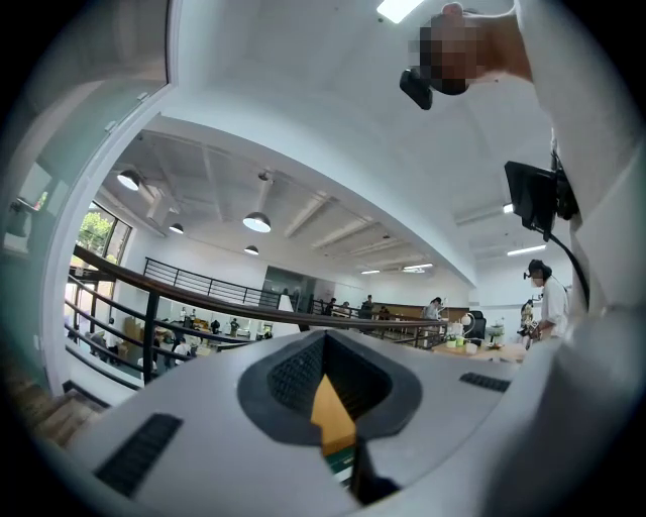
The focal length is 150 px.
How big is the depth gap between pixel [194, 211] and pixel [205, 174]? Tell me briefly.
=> Looks like 1.27 m.
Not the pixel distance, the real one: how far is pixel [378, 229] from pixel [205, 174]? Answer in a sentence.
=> I get 4.46 m.
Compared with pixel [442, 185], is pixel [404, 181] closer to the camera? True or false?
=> True.
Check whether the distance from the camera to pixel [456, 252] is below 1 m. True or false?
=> False.
